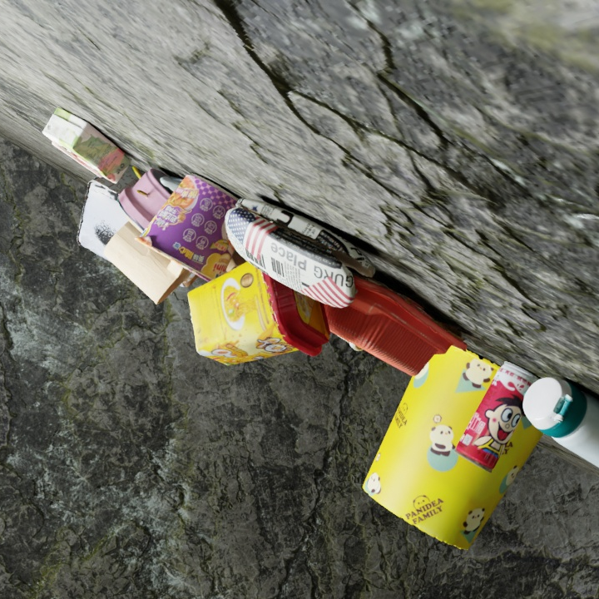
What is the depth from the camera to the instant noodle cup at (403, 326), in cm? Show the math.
Edge pixels: (356, 288), (466, 349)
Physical size parallel to the image plane ≈ 15.0 cm
Apparent size = √((466 - 356)² + (349 - 288)²) = 126 px
Focal length ≈ 760 px
Distance = focal length · physical size / apparent size = 760 · 15.0 / 126 = 90.5 cm
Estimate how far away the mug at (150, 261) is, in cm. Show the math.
Edge pixels: (114, 234), (174, 289)
Physical size parallel to the image plane ≈ 11.3 cm
Apparent size = √((174 - 114)² + (289 - 234)²) = 81 px
Distance = focal length · physical size / apparent size = 760 · 11.3 / 81 = 106.0 cm
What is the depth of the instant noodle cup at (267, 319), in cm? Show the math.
Edge pixels: (190, 313), (324, 314)
Physical size parallel to the image plane ≈ 14.6 cm
Apparent size = √((324 - 190)² + (314 - 313)²) = 134 px
Distance = focal length · physical size / apparent size = 760 · 14.6 / 134 = 82.8 cm
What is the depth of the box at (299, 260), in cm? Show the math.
Edge pixels: (225, 214), (356, 287)
Physical size parallel to the image plane ≈ 14.3 cm
Apparent size = √((356 - 225)² + (287 - 214)²) = 150 px
Distance = focal length · physical size / apparent size = 760 · 14.3 / 150 = 72.5 cm
